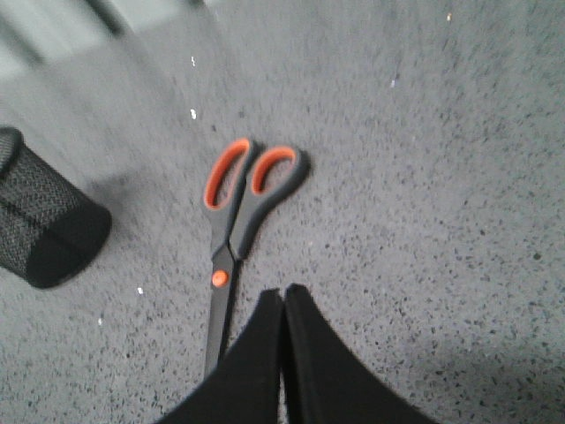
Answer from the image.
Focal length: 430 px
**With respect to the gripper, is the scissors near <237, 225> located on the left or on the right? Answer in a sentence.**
To line up with the scissors near <237, 225>, the gripper must shift left.

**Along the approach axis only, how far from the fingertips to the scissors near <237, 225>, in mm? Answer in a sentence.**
The axial distance from the jaws to the scissors near <237, 225> is 163 mm.

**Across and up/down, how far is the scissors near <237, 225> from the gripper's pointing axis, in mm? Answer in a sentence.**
Move the gripper 30 mm to the left and 43 mm down.

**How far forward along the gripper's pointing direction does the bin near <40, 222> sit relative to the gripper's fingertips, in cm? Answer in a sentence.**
The forward distance from the fingertips along the gripper's axis to the bin near <40, 222> is 19.3 cm.

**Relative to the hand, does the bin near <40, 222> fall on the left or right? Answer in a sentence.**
To bring the tool in line with the bin near <40, 222>, nudge it left.

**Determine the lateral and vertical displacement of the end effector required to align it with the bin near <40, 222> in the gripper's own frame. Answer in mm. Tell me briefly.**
Go 175 mm to the left and 52 mm down.

